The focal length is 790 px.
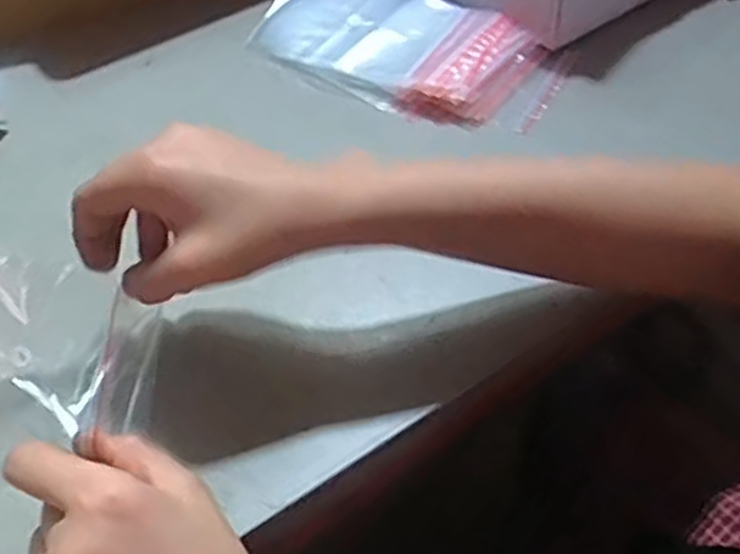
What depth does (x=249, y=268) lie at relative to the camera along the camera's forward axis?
389mm

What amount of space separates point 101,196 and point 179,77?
289 mm

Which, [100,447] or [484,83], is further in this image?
[484,83]

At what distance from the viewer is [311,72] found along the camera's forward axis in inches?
24.95

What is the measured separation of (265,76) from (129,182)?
0.975ft

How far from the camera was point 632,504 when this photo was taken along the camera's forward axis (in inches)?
25.09

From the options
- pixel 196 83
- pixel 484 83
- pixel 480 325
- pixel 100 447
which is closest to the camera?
pixel 100 447

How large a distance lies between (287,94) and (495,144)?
175 mm

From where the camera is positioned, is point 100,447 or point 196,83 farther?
point 196,83

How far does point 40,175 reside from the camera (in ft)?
1.860

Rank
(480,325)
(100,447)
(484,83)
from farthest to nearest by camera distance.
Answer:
(484,83), (480,325), (100,447)

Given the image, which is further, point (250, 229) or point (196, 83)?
point (196, 83)

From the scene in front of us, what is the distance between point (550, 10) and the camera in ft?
2.074

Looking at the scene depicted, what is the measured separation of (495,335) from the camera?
18.50 inches

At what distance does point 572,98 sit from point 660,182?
0.247 meters

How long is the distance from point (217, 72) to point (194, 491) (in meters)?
0.393

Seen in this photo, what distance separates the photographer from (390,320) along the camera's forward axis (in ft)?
1.511

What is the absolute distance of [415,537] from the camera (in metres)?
0.688

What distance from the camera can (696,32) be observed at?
0.671m

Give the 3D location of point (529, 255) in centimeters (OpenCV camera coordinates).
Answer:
(8.4, -1.2, 41.3)

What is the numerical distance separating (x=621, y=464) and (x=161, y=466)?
43.0cm

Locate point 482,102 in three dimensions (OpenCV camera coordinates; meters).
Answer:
(0.083, -0.129, 0.576)

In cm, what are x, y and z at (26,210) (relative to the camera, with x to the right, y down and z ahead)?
(-22.9, -4.5, 54.5)
